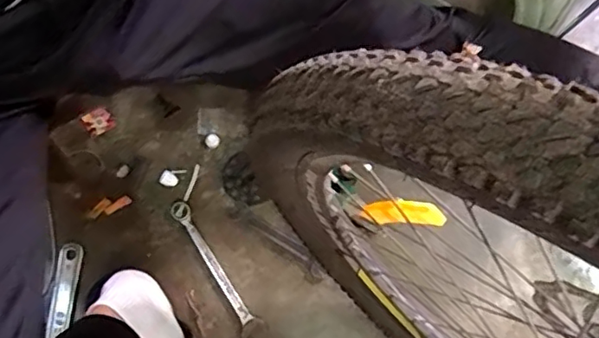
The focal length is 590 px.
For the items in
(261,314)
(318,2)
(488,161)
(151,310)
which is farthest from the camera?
(261,314)

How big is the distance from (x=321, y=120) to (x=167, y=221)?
0.536 meters

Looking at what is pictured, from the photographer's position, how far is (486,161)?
0.225 metres

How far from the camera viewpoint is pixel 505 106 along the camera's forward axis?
22.6 centimetres

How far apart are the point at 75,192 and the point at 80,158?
5.1 centimetres

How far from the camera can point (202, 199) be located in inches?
32.09

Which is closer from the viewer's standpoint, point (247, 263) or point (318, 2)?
point (318, 2)

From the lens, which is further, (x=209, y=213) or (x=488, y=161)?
(x=209, y=213)

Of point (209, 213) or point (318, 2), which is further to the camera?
point (209, 213)

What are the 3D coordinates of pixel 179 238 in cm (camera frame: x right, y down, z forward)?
(-16.3, 9.4, 80.6)

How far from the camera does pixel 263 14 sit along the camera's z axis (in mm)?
565

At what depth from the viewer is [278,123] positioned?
376 mm

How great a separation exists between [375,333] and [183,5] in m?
0.500

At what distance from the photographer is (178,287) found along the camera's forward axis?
0.797 metres

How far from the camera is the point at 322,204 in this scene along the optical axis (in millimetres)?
566

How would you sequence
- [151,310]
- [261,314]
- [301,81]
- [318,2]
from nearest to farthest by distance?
[301,81]
[318,2]
[151,310]
[261,314]

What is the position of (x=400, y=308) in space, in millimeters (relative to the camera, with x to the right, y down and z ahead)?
(118, 163, 702)

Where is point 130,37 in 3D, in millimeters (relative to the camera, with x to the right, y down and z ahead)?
(-148, -115, 517)

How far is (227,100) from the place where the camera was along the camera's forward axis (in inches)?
32.99

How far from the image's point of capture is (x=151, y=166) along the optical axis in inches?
32.33

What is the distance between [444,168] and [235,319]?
1.966ft

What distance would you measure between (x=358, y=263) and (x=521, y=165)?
464 mm

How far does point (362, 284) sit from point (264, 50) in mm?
295
